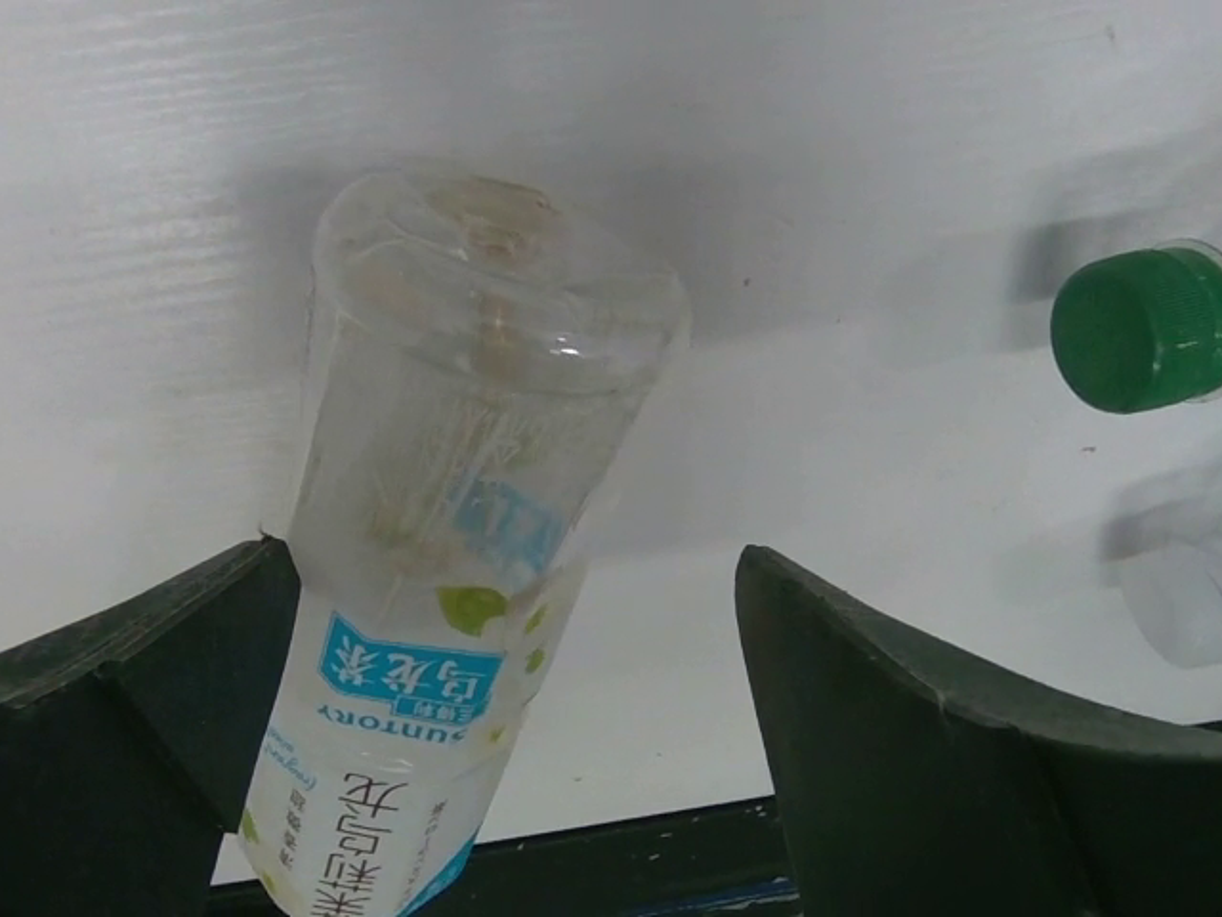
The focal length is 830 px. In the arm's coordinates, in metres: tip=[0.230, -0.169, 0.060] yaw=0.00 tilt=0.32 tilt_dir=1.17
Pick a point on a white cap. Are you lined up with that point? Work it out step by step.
White cap: at (1186, 600)
Spot straight below the gripper: (512, 559)
Offset right in the picture ≈ 0.179 m
Offset up in the picture ≈ -0.053 m
Picture right, in the arm's axes = (cos(yaw), sin(yaw)) = (cos(0.00), sin(0.00)) = (1.000, 0.000)
Picture up, in the arm's axes = (-sin(yaw), cos(yaw)) = (0.000, 1.000)
Move = offset right × picture right + offset up × picture up = 0.179 × (1.000, 0.000) + (-0.053) × (0.000, 1.000) = (0.179, -0.053) m
Target = tip + move = (0.230, -0.169) + (0.179, -0.053) = (0.409, -0.222) m
Distance to move = √(0.179² + (-0.053)²) = 0.187 m
Lined up (within 0.02 m)? 0.187 ≥ 0.02, so no
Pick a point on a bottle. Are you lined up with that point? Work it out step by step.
Bottle: at (501, 325)
Spot straight below the gripper: (512, 559)
Offset right in the picture ≈ 0.000 m
Offset up in the picture ≈ 0.045 m
Picture right, in the arm's axes = (cos(yaw), sin(yaw)) = (cos(0.00), sin(0.00)) = (1.000, 0.000)
Picture up, in the arm's axes = (-sin(yaw), cos(yaw)) = (0.000, 1.000)
Move = offset right × picture right + offset up × picture up = 0.000 × (1.000, 0.000) + 0.045 × (0.000, 1.000) = (0.000, 0.045) m
Target = tip + move = (0.230, -0.169) + (0.000, 0.045) = (0.230, -0.124) m
Distance to move = √(0.000² + 0.045²) = 0.045 m
Lined up (within 0.02 m)? 0.045 ≥ 0.02, so no
